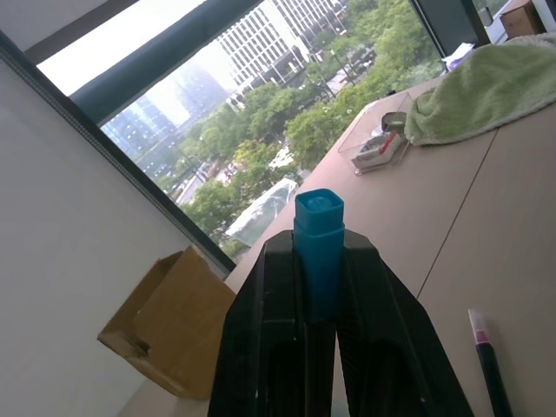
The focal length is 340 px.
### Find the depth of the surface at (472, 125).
About 456 mm

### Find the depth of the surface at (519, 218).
About 315 mm

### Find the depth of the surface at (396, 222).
About 430 mm

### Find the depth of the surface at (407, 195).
About 460 mm

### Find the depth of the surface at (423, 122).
About 498 mm

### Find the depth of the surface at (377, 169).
About 572 mm

